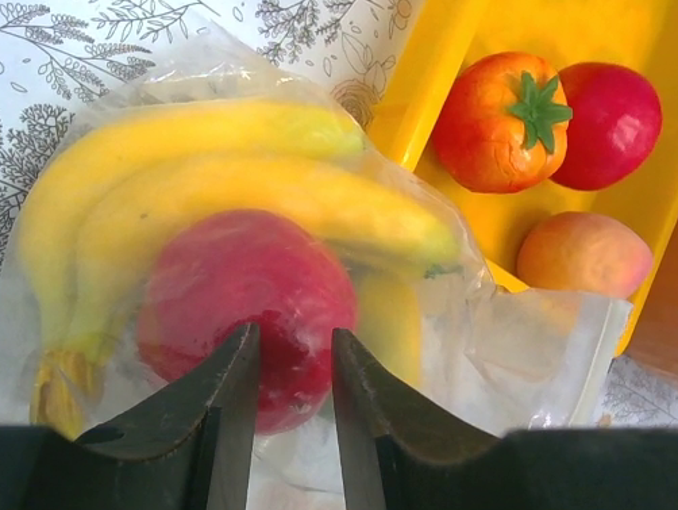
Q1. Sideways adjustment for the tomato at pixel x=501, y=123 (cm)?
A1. Right by 10.7 centimeters

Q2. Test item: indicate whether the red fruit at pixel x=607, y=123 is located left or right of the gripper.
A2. Right

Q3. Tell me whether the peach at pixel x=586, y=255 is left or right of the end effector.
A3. Right

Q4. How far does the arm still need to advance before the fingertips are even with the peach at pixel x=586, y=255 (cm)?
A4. 14.2 centimeters

